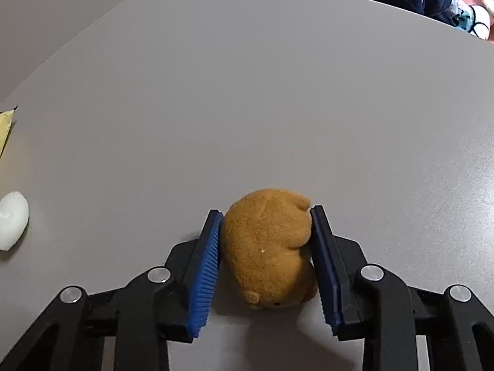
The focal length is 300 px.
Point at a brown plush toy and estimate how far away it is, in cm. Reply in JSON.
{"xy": [265, 229], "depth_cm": 10.0}
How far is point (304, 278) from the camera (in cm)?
9.5
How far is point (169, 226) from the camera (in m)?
0.14
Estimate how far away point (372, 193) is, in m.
0.13
